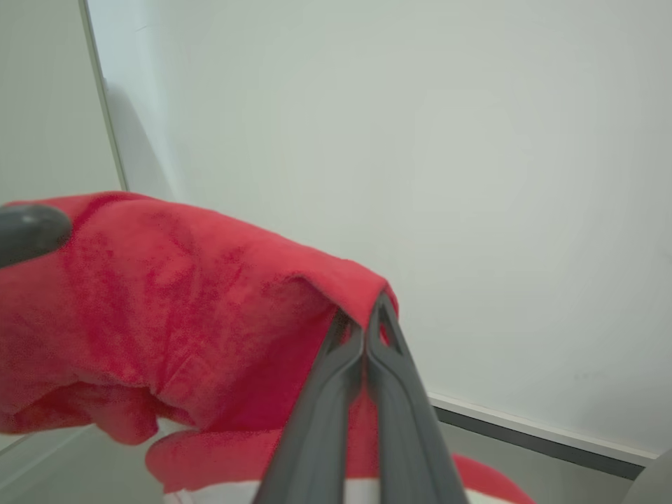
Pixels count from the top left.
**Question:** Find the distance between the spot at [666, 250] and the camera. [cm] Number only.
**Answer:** 42.7

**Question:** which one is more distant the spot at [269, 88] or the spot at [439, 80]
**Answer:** spot at [269, 88]

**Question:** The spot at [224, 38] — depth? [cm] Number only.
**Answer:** 61.0

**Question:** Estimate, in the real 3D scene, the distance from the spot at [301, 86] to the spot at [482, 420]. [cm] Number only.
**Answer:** 64.9

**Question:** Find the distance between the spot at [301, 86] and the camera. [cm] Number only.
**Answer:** 58.0

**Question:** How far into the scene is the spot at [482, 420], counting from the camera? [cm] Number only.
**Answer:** 56.3

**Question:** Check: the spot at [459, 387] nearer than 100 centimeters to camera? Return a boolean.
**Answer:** True

